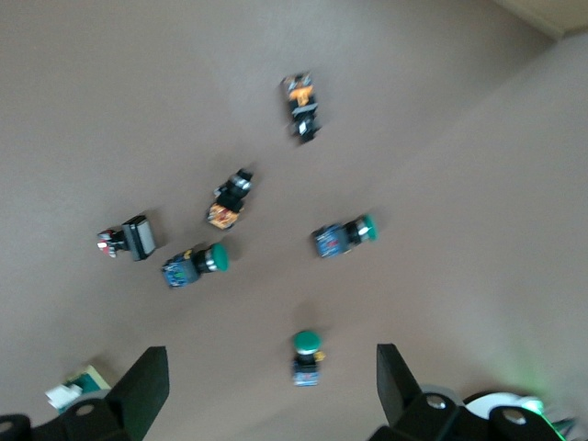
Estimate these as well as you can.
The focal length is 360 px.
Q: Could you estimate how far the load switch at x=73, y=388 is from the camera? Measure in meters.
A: Maybe 0.463 meters.
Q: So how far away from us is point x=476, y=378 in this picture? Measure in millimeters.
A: About 597 millimeters.
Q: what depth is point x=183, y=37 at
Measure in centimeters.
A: About 40.1 centimeters from the camera.
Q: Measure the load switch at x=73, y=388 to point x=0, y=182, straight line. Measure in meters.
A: Estimated: 0.276 meters.
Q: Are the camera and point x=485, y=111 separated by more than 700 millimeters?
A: no
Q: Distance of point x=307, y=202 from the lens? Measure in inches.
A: The camera is 18.7 inches from point x=307, y=202.
